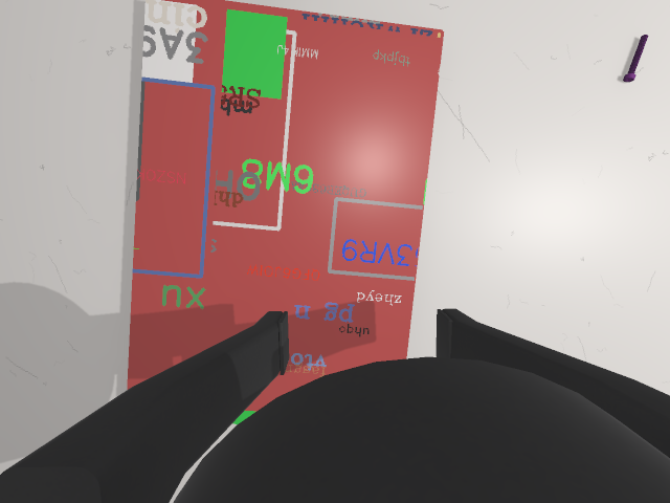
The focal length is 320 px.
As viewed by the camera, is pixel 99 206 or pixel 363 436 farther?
pixel 99 206

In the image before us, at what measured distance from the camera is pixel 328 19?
0.151m

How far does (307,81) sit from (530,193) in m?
0.129

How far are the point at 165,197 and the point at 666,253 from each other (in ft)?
0.876

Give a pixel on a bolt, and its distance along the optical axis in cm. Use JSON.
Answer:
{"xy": [635, 60], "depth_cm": 16.7}

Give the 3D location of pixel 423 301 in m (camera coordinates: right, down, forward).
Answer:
(0.048, 0.027, 0.174)

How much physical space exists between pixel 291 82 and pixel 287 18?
29mm

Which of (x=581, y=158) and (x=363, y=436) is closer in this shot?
(x=363, y=436)

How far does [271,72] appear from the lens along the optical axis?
0.152m

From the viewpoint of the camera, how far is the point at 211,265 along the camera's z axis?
0.157 meters

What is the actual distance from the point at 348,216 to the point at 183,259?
0.082m

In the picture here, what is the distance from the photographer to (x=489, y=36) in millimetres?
165

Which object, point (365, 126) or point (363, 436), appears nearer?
point (363, 436)

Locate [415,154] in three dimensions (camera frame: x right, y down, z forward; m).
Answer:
(0.039, -0.047, 0.158)

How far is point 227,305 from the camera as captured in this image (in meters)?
0.159

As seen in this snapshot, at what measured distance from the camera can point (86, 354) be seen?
167 mm

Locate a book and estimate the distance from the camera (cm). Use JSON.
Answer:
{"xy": [278, 183], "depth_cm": 15.6}

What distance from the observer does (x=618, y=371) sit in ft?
0.604

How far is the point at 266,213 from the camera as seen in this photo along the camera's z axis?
15.7cm
